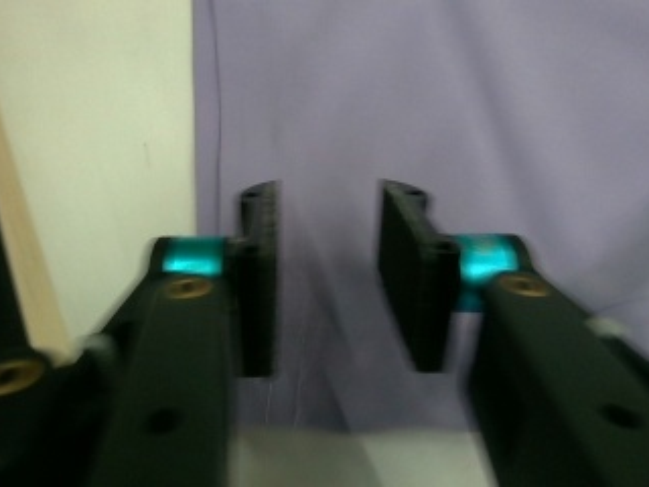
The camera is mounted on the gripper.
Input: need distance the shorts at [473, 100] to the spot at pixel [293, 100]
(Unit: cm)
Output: Around 6.9 cm
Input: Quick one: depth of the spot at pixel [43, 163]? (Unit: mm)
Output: Around 146 mm
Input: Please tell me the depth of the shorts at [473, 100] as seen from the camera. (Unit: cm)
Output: Around 17.2 cm
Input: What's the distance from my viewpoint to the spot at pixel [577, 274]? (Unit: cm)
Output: Around 15.7 cm
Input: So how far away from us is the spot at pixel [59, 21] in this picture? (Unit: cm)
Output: Around 16.4 cm
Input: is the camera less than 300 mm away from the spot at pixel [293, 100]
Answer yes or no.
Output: Yes
